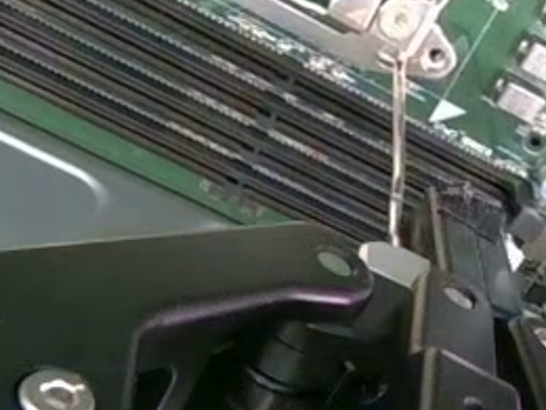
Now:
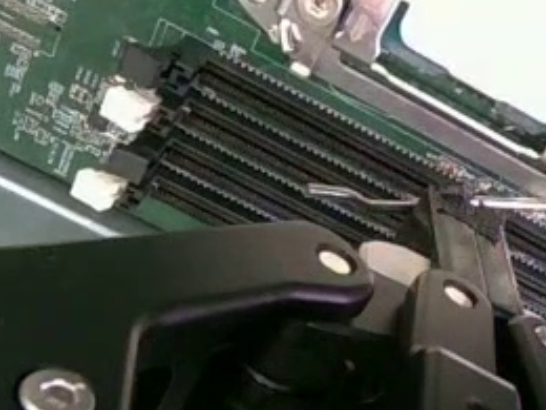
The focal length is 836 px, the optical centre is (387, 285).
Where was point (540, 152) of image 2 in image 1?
[326, 6]
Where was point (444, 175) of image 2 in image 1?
[246, 37]
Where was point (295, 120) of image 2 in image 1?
out of view
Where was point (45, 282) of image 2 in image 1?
on the gripper
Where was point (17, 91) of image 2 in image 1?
out of view
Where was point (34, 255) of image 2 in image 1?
on the gripper
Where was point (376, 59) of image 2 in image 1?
out of view
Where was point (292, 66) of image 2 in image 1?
out of view
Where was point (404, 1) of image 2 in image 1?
out of view
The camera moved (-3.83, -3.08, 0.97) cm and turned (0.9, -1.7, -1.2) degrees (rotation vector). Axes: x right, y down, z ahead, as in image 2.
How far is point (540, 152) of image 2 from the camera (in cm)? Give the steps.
In image 1: (326, 6)
Lens distortion: small
With the camera's turn undone = (326, 6) rotated by (-0.9, 1.7, 1.2) degrees = (357, 20)
Parallax in x = 357 - 540 = -183 px
Pixels from centre = 357 - 387 = -30 px
Depth = (focal length × move right - pixels from centre × move ahead) / parallax = (836 × (-3.83) - (-30) × 0.97) / (-183) = (-3201.88 - (-29.1)) / (-183) = -3172.78 / (-183) = 17.3 cm
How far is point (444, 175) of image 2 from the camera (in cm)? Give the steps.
In image 1: (246, 37)
Lens distortion: small
With the camera's turn undone = (246, 37) rotated by (-0.9, 1.7, 1.2) degrees = (277, 50)
Parallax in x = 277 - 444 = -167 px
Pixels from centre = 277 - 387 = -110 px
Depth = (focal length × move right - pixels from centre × move ahead) / parallax = (836 × (-3.83) - (-110) × 0.97) / (-167) = (-3201.88 - (-106.7)) / (-167) = -3095.18 / (-167) = 18.5 cm
